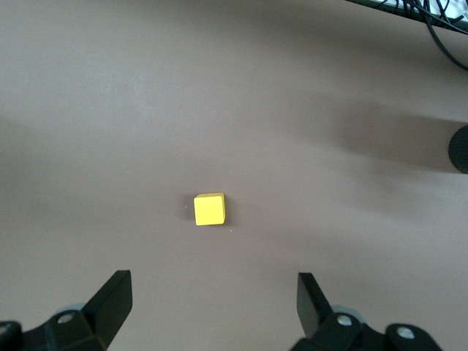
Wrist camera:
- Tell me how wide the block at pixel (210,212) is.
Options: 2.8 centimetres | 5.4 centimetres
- 5.4 centimetres
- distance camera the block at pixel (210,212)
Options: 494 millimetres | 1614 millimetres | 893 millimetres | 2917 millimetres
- 494 millimetres
